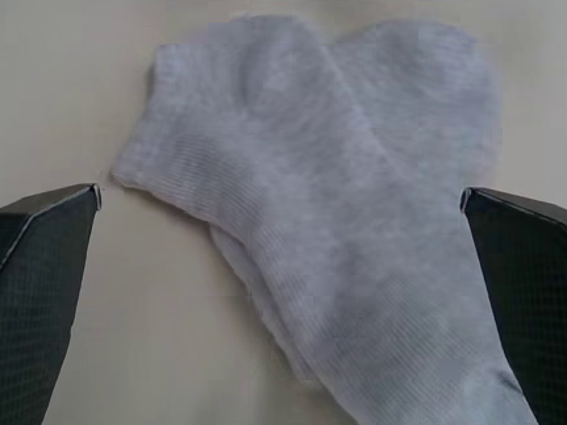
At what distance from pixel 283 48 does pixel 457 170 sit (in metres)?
0.082

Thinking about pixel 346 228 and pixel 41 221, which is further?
pixel 346 228

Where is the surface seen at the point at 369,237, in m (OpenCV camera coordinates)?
(0.026, 0.008, 0.163)

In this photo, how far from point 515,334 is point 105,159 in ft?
0.481

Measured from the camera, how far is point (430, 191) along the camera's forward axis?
0.605ft

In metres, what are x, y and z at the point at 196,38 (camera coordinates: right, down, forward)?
(-0.037, -0.074, 0.214)

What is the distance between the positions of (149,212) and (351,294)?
73 mm

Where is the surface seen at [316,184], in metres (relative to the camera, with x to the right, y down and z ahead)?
(0.011, -0.009, 0.174)

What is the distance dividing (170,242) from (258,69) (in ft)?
0.250

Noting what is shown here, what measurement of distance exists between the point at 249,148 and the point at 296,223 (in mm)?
33

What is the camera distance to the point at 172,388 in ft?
0.468

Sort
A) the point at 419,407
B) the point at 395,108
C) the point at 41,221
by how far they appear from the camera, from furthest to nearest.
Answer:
the point at 395,108, the point at 419,407, the point at 41,221

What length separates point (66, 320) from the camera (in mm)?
82

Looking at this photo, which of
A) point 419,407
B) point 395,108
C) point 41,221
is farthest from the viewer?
point 395,108

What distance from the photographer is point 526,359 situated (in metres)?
0.082

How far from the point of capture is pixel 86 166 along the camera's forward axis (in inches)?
7.06

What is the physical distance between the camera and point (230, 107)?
0.190 meters

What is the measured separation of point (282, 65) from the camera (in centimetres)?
19.8

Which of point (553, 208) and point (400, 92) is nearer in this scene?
point (553, 208)

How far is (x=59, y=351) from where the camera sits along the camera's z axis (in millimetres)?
79

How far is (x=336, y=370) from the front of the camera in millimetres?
145

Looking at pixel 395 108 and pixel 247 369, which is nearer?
pixel 247 369
